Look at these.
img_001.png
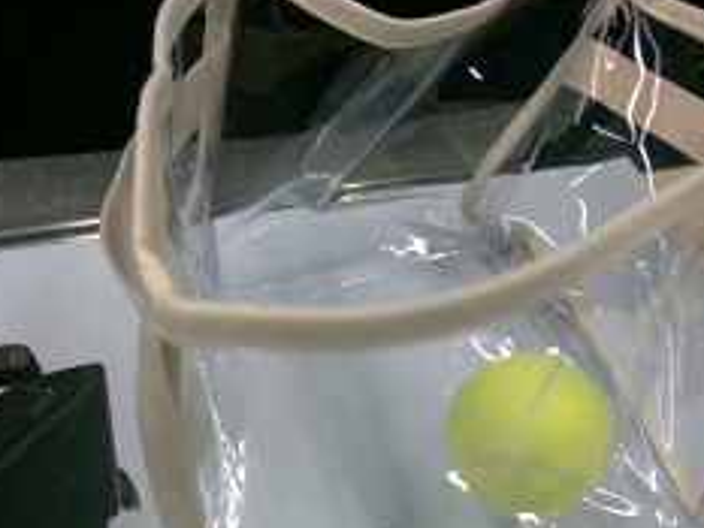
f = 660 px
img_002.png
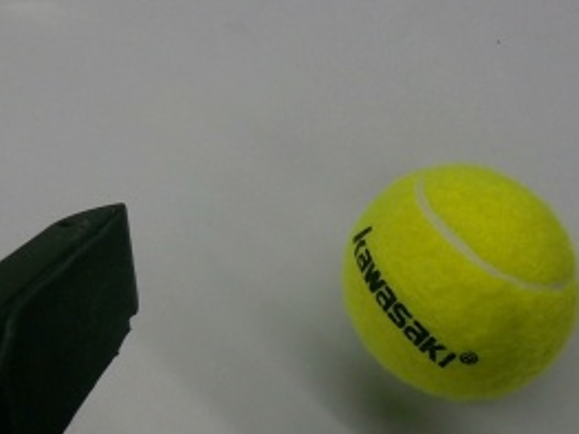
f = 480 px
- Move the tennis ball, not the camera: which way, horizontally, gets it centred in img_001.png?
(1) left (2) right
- (1)
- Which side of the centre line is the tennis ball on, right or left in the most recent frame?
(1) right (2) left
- (1)
